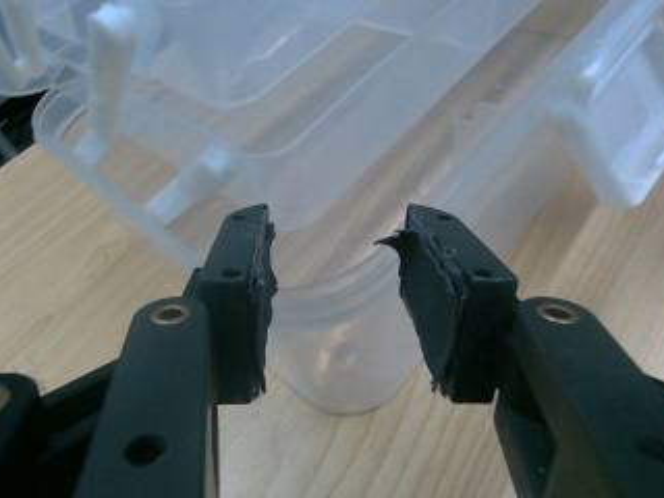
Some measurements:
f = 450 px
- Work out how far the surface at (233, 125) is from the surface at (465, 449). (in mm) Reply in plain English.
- 268 mm
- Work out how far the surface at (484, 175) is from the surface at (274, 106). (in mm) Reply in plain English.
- 231 mm
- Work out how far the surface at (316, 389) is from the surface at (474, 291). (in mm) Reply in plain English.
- 136 mm
